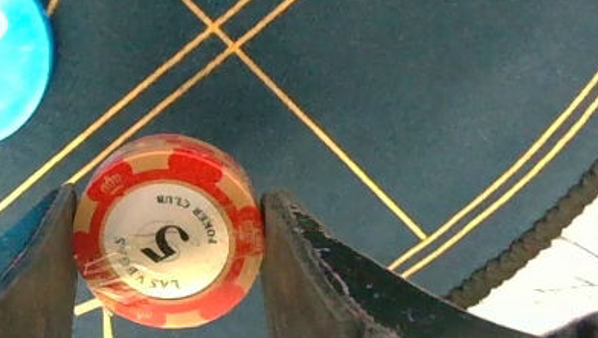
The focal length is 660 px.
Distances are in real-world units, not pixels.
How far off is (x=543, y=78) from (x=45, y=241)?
12.9cm

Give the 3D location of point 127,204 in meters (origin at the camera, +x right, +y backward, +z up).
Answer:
(-0.035, -0.131, -0.007)

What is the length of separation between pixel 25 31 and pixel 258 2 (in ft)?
0.181

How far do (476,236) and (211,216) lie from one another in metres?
0.086

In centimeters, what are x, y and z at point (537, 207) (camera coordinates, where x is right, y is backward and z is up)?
(6.2, -19.0, -1.0)

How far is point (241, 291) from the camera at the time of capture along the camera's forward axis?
14.0cm

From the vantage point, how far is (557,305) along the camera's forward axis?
0.210 m

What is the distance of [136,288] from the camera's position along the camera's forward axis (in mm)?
137

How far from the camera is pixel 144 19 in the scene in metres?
0.152

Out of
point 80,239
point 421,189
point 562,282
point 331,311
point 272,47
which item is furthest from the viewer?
point 562,282

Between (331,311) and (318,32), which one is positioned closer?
(331,311)

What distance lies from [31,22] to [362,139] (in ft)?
0.285

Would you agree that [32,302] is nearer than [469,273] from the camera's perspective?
Yes

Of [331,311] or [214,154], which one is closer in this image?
[331,311]

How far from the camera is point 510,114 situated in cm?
17.8

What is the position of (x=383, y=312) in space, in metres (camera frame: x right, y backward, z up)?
(0.009, -0.082, -0.017)

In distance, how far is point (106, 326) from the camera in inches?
7.19

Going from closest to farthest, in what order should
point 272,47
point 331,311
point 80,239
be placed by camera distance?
1. point 331,311
2. point 80,239
3. point 272,47

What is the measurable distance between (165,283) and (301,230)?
38mm

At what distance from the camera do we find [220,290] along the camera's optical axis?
0.140m

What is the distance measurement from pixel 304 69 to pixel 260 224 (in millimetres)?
46

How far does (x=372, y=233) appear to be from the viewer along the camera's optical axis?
0.185 m

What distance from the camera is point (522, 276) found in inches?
8.02
